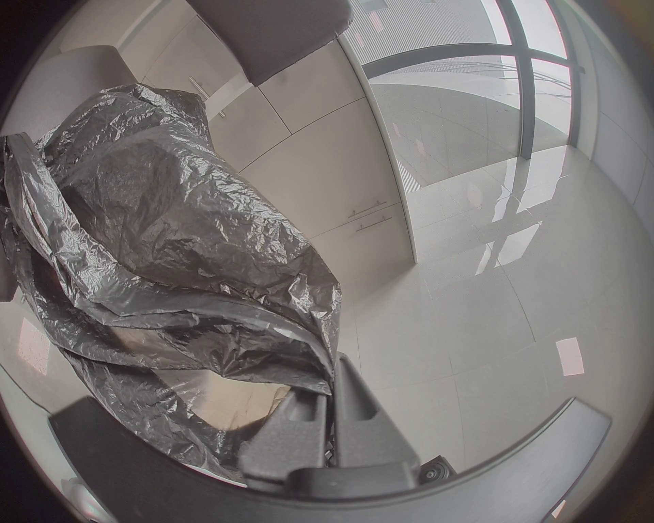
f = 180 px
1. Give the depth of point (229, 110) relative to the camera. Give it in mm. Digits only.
340
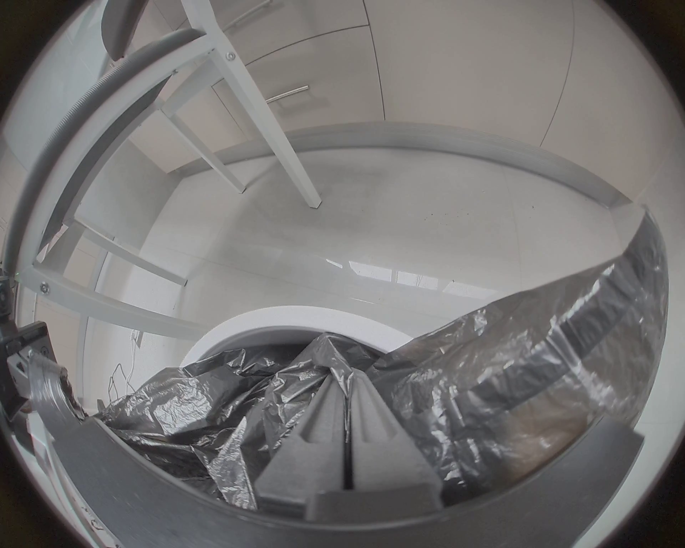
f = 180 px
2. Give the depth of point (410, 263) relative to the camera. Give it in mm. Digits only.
342
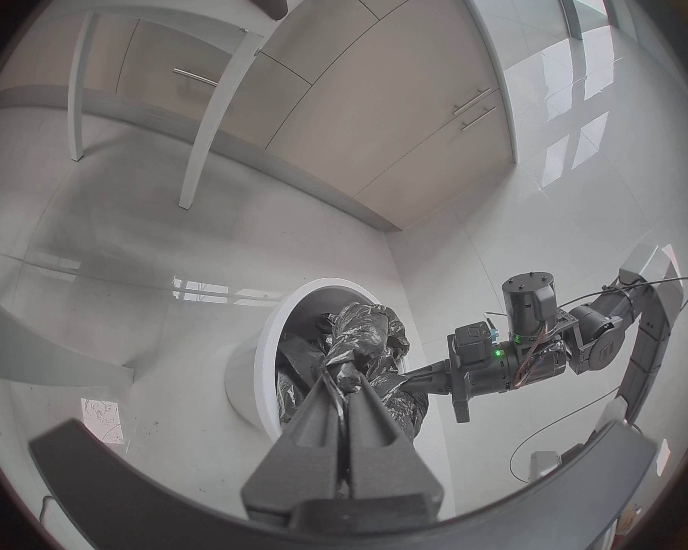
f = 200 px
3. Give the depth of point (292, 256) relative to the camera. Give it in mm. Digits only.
554
